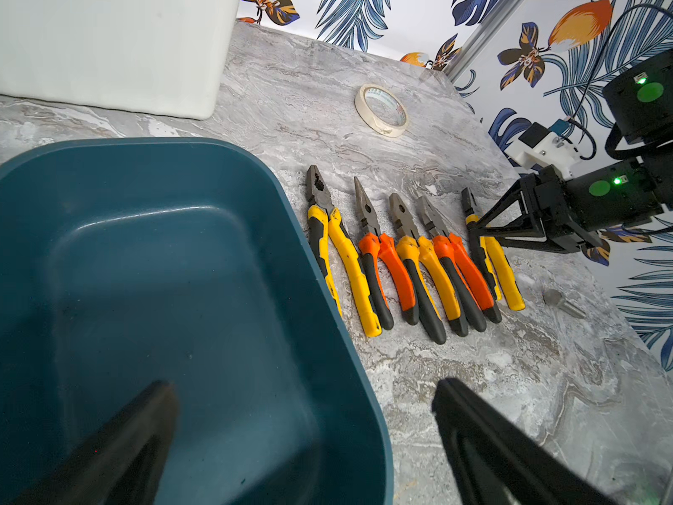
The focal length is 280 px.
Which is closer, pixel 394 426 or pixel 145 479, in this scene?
pixel 145 479

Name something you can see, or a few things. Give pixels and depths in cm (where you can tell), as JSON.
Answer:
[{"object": "grey marble table", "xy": [501, 376], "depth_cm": 32.4}, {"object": "empty dark teal plastic tray", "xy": [127, 146]}]

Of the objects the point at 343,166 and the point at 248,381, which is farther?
the point at 343,166

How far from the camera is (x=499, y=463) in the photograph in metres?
0.069

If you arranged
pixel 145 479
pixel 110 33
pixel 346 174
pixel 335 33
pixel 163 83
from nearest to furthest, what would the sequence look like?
pixel 145 479
pixel 110 33
pixel 163 83
pixel 346 174
pixel 335 33

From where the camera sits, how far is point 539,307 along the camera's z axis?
16.59 inches

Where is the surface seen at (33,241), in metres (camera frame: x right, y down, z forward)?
(-0.180, -0.006, 0.149)

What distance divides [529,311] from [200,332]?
0.408 meters

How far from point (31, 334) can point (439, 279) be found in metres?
0.332

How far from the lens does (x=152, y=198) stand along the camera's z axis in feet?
0.674

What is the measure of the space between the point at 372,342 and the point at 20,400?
229 millimetres

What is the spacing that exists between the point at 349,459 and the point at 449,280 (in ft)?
0.677

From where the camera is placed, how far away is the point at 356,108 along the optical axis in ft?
1.410

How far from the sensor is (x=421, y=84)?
1.976ft

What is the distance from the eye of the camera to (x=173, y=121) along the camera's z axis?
25.8 centimetres

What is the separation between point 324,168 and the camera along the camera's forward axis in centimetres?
33.7

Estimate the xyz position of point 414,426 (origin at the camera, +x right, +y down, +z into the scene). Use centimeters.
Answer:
(6.3, 13.4, 24.9)

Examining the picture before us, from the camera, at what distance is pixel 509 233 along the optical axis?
1.232 feet
